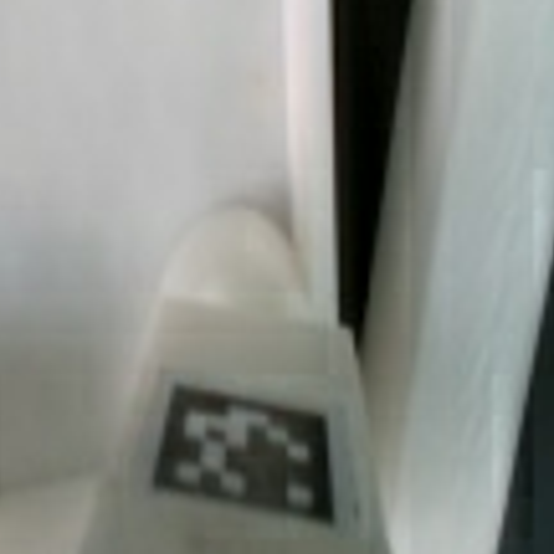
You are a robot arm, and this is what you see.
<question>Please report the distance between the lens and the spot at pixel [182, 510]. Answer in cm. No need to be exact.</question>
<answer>8</answer>
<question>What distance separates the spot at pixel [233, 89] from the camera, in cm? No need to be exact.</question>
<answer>16</answer>
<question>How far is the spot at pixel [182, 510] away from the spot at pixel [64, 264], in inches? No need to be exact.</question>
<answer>3</answer>
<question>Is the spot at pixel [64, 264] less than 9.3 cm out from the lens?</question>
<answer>Nope</answer>
